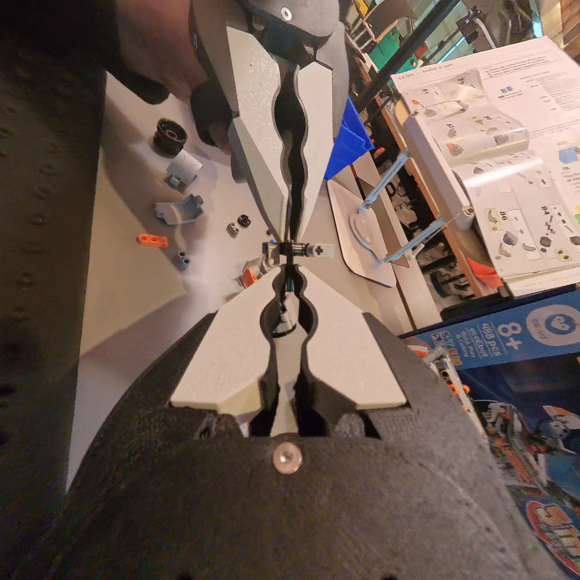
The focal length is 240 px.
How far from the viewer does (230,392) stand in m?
0.07

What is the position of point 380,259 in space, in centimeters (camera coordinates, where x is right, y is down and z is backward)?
(18.7, -6.3, -50.1)

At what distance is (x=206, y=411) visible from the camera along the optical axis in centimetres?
6.1

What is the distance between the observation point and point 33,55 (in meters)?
0.20

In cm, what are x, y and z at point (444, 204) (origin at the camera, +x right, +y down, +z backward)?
(22.2, -12.2, -34.9)

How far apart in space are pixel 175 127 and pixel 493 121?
17.84 inches

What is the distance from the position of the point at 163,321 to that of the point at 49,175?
12.9 centimetres

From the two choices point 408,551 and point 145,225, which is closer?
point 408,551

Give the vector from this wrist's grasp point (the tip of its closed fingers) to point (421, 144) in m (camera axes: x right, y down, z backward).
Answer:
(0.201, -0.208, -0.221)

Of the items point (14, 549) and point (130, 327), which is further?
point (130, 327)

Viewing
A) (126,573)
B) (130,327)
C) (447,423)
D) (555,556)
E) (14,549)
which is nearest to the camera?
(126,573)

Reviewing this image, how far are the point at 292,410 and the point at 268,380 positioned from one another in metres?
0.20

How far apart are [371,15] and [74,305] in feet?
11.70

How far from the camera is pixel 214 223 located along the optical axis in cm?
27.7

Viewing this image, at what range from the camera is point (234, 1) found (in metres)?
0.12

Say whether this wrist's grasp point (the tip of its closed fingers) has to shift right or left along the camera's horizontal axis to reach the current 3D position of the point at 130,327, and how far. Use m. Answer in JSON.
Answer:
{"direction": "left", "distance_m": 0.121}

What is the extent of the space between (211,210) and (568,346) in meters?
0.41

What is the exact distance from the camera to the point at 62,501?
0.12m

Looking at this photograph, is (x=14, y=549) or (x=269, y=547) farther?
(x=14, y=549)

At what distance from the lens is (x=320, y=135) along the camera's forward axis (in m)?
0.14

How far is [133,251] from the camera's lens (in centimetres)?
20.8

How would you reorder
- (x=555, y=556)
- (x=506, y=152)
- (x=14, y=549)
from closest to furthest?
(x=14, y=549), (x=555, y=556), (x=506, y=152)

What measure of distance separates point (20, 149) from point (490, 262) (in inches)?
18.66

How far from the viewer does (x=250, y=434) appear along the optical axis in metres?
0.21

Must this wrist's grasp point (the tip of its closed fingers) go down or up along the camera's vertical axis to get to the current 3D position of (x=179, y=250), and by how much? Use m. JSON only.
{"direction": "up", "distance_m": 0.023}

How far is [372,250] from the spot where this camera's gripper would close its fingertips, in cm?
38.4

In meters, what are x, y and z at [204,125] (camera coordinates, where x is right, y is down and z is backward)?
(-0.054, -0.104, -0.154)
